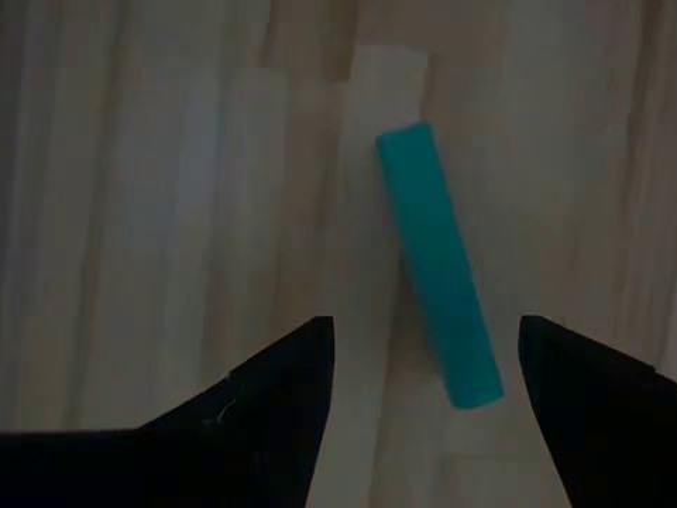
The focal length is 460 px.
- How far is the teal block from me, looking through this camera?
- around 5 in
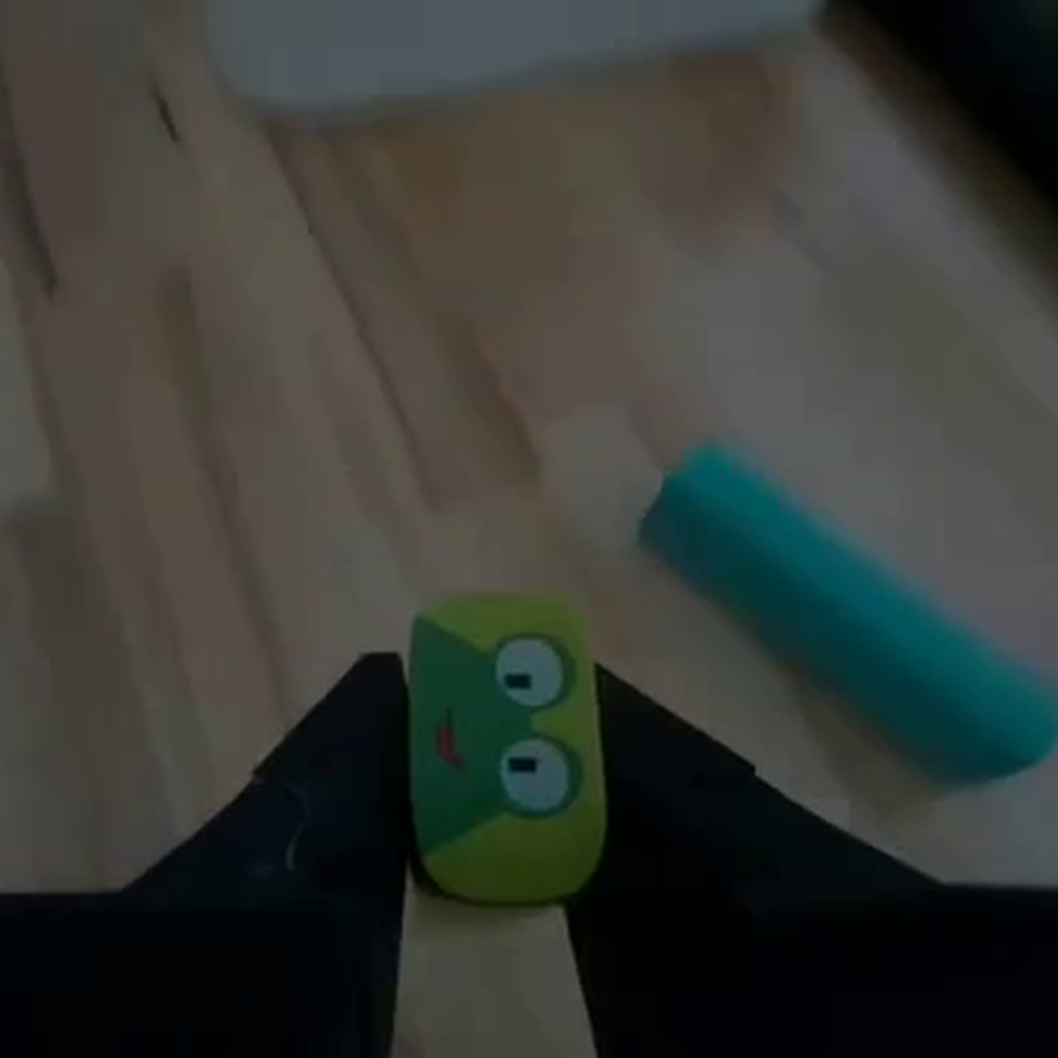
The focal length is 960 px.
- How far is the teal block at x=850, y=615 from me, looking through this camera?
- around 6 in
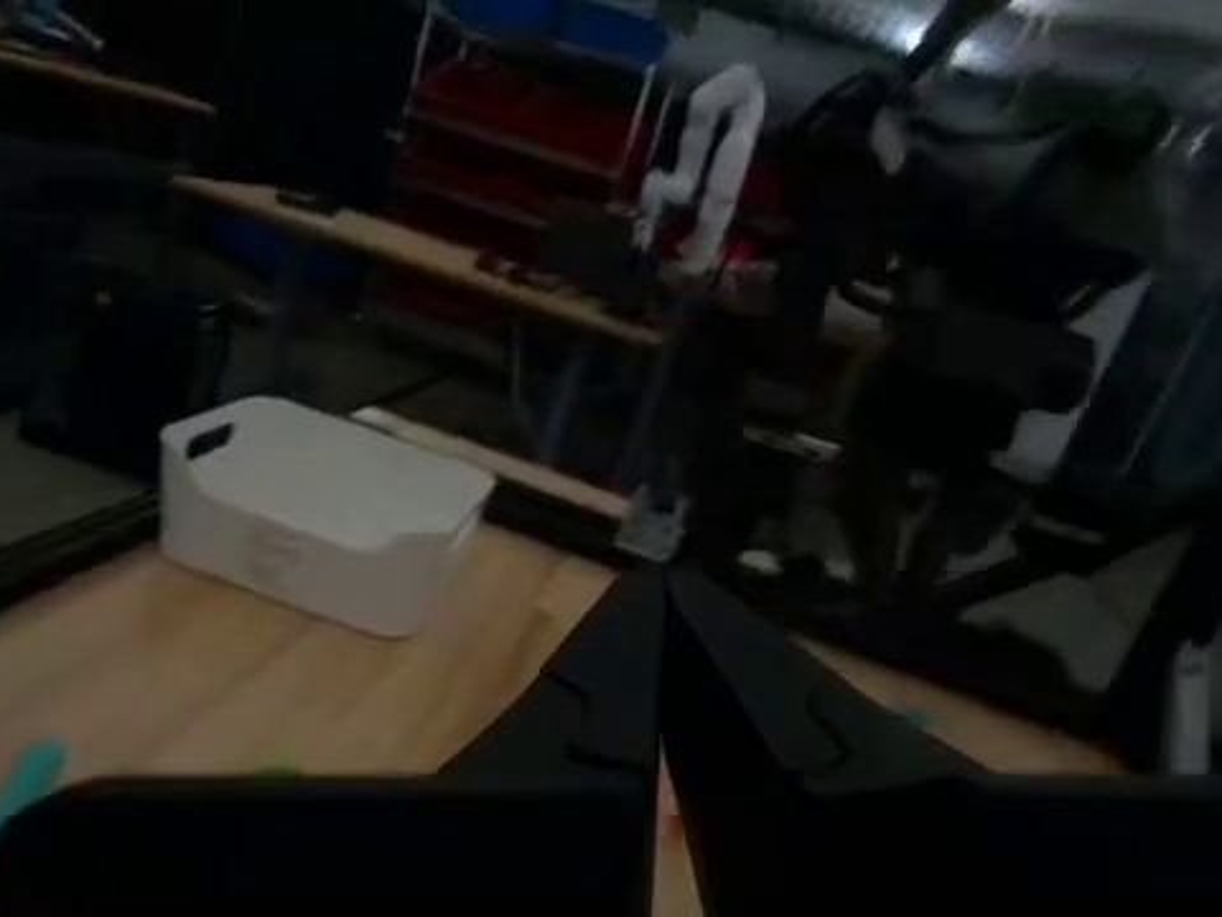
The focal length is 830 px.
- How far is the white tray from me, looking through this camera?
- around 24 in
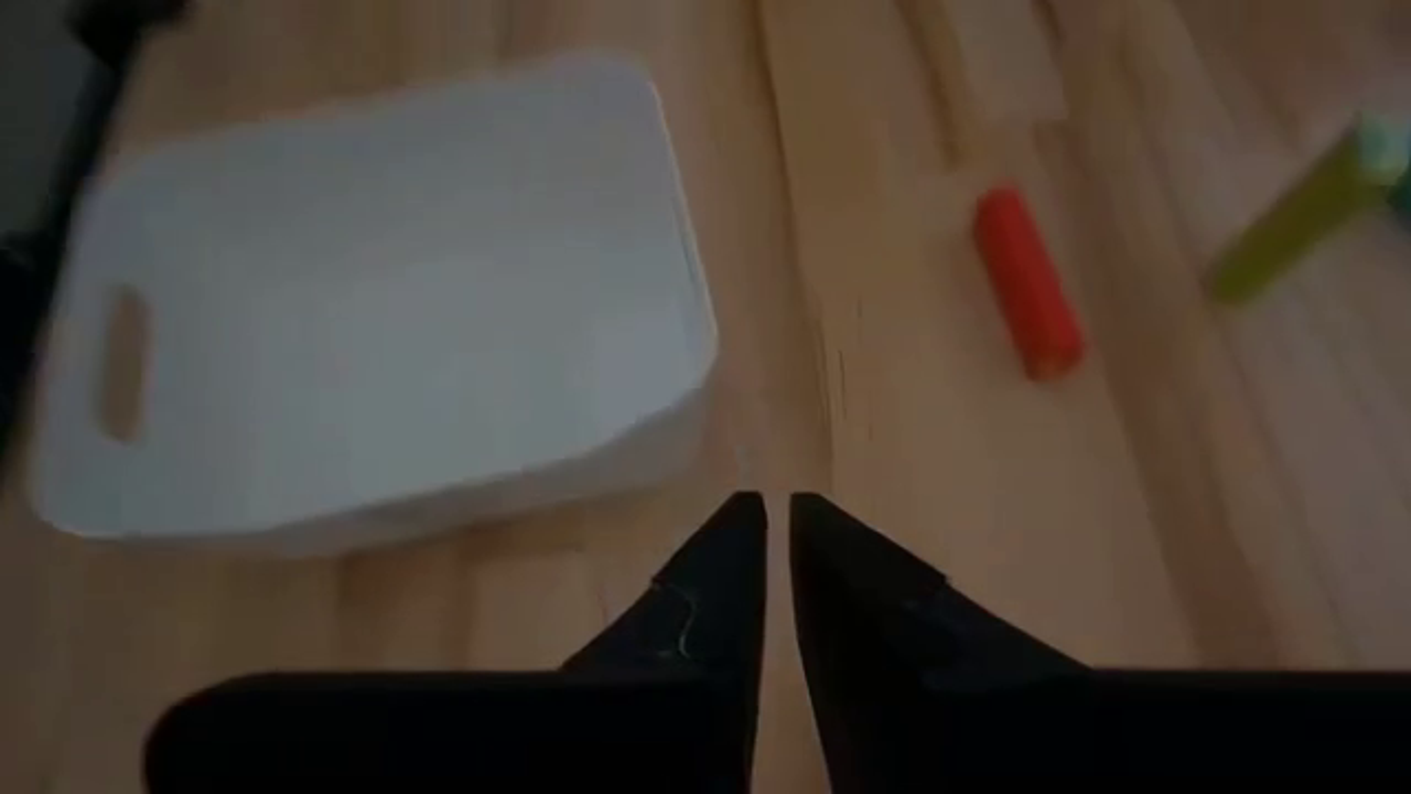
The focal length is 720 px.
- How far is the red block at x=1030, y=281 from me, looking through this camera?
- around 11 in
